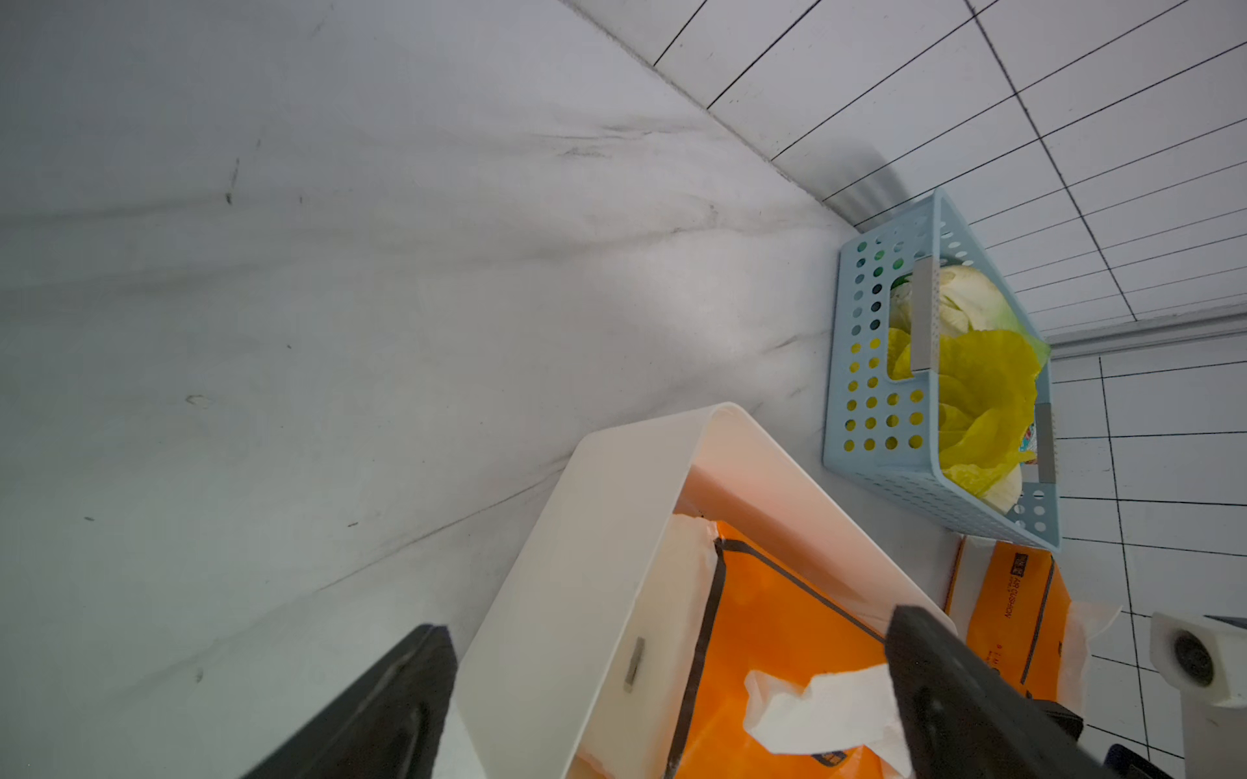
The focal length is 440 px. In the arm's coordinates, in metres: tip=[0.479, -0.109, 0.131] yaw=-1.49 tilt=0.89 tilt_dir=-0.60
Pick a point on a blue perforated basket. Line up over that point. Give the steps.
Blue perforated basket: pixel (877, 419)
Where the gripper would land: (477, 561)
Offset right in the picture ≈ 0.255 m
Offset up in the picture ≈ 0.071 m
Picture right, in the arm's axes = (cos(yaw), sin(yaw)) = (cos(-1.49), sin(-1.49)) = (0.081, -0.997)
Picture up, in the arm's axes = (-sin(yaw), cos(yaw)) = (0.997, 0.081)
Move = offset right × picture right + offset up × picture up = 0.255 × (0.081, -0.997) + 0.071 × (0.997, 0.081) = (0.091, -0.248) m
Goal = tip + move = (0.479, -0.109) + (0.091, -0.248) = (0.570, -0.357) m
Length of the move = √(0.091² + (-0.248)²) = 0.264 m
Lined up before the move (within 0.02 m)? 0.264 ≥ 0.02, so no
